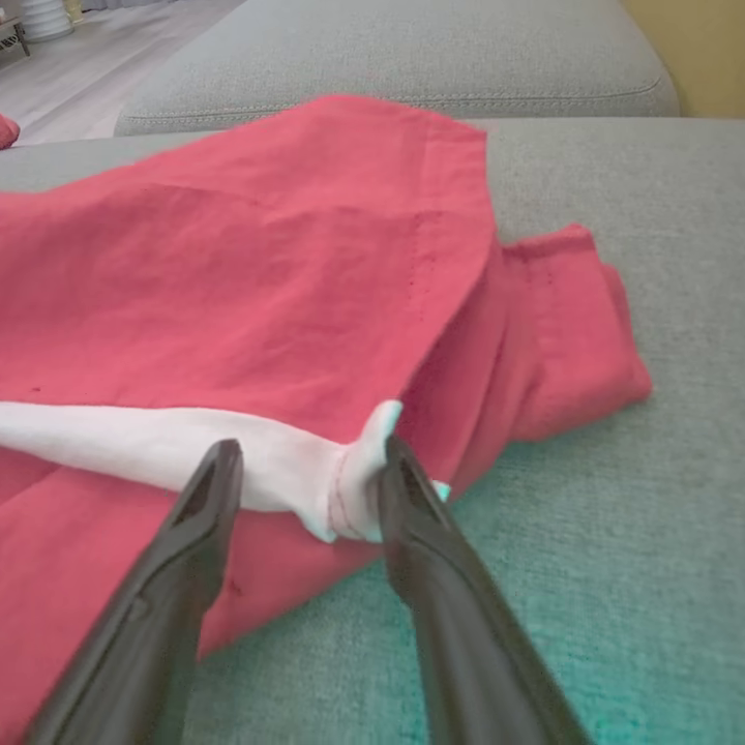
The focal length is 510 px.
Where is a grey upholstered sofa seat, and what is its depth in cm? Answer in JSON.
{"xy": [490, 58], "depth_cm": 43.3}
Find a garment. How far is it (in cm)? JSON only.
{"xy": [261, 291], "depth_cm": 13.6}
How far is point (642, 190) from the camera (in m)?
0.191
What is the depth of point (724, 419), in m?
0.119
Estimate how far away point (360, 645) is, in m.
0.100
